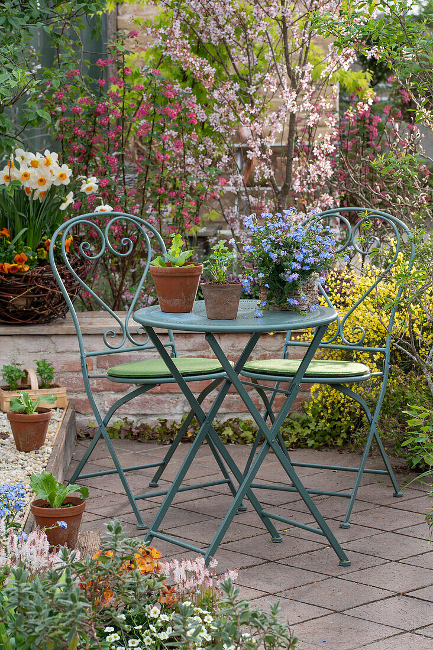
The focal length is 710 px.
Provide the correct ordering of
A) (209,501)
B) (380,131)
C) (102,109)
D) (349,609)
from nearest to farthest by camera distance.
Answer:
1. (349,609)
2. (209,501)
3. (102,109)
4. (380,131)

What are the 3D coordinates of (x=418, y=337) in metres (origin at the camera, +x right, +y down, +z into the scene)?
(0.80, 0.05, 2.81)

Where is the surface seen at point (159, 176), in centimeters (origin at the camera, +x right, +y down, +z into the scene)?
(-36, -94, 451)

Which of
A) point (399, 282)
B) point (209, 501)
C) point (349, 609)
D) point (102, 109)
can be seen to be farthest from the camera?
point (102, 109)

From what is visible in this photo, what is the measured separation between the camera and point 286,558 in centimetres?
231

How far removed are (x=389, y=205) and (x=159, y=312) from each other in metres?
3.36

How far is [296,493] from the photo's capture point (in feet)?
9.63

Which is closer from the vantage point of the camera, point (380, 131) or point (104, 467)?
point (104, 467)

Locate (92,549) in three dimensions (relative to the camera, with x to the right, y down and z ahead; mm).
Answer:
(-365, 663, 2092)

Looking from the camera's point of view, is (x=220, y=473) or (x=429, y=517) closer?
(x=429, y=517)

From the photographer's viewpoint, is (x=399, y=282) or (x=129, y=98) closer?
(x=399, y=282)

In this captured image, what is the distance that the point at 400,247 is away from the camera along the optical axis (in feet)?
13.1

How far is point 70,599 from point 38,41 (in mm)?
4546

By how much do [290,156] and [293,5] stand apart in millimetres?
909

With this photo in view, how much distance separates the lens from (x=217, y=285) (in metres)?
2.17

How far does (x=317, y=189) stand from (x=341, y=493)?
9.36 feet

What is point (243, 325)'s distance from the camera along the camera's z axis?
2082mm

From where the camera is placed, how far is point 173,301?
231cm

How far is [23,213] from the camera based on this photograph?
357 cm

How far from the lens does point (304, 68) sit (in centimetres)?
429

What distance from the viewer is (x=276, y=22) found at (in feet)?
15.3

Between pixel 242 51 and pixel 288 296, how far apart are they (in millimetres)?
2904

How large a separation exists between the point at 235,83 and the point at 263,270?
115 inches
